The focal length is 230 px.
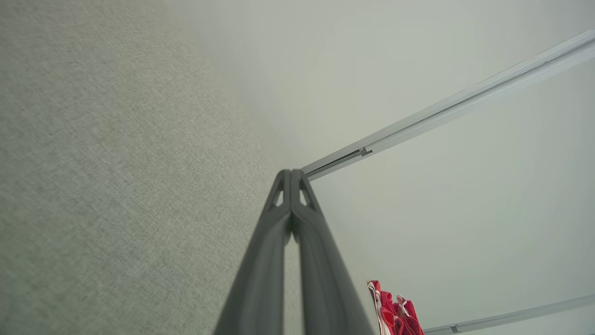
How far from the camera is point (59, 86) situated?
0.519 ft

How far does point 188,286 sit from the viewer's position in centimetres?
17.5

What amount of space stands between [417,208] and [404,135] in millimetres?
291

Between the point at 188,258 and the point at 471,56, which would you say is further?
the point at 471,56

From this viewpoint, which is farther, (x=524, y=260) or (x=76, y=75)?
(x=524, y=260)

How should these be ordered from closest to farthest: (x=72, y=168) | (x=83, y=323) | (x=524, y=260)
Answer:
(x=83, y=323), (x=72, y=168), (x=524, y=260)

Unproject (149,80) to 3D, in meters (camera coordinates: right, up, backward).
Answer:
(-0.155, 0.081, -0.237)

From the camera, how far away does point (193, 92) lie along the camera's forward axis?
0.960 feet

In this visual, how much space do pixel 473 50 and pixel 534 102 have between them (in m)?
0.241

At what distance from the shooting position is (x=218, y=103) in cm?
33.9

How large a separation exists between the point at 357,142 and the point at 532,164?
53.9 centimetres

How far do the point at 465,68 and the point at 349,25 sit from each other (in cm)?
32.5

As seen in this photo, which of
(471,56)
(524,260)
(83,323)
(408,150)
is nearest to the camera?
(83,323)

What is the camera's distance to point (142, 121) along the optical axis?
20.6 centimetres

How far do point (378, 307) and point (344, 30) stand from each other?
0.690m

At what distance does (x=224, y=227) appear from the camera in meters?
0.231

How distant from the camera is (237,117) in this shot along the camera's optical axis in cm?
37.4

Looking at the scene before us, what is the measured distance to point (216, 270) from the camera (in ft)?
0.662

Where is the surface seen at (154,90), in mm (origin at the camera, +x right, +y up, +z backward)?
(-150, 70, -235)

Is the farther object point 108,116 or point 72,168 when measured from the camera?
point 108,116

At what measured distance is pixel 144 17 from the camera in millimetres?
283

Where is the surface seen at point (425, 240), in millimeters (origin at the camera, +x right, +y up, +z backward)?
(490, -319, -872)

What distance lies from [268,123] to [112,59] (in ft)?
1.761
